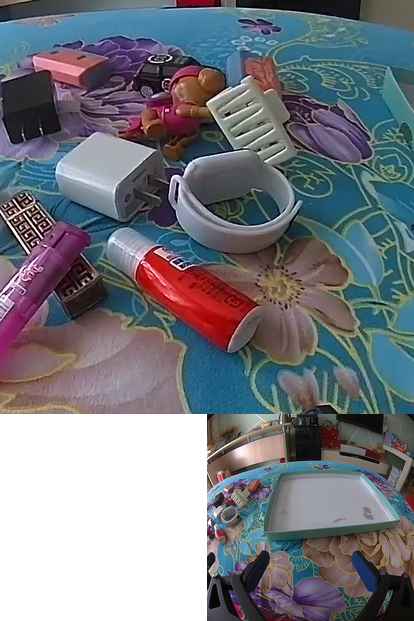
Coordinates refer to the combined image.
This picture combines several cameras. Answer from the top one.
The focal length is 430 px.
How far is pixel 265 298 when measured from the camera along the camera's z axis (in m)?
0.185

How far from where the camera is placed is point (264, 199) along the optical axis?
235 mm

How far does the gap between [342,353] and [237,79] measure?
0.202 m

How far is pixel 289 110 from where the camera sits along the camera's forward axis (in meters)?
0.316

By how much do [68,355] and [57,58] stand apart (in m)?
0.276

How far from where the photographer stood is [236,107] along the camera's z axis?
0.235 meters

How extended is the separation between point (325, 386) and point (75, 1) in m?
1.764

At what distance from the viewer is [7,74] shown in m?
0.363

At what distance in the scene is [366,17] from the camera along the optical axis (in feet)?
4.155

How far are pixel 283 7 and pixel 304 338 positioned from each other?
130.9 cm

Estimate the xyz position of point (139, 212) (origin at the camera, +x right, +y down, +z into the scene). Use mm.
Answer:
(-36, 3, 227)

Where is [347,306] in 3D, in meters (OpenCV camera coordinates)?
(0.064, 0.042, 0.182)

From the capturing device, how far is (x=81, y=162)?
0.218m

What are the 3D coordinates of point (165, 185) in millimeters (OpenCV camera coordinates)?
(-22, -12, 232)

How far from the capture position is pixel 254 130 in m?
0.237

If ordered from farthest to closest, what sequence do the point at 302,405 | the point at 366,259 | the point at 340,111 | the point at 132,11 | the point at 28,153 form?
the point at 132,11, the point at 340,111, the point at 28,153, the point at 366,259, the point at 302,405

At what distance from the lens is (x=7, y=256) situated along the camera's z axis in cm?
20.0

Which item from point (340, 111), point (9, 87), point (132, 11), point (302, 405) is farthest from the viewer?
point (132, 11)

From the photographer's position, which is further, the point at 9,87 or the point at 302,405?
the point at 9,87

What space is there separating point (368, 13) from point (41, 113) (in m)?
1.318

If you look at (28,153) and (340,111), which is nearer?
(28,153)

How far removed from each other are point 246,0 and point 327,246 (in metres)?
1.393
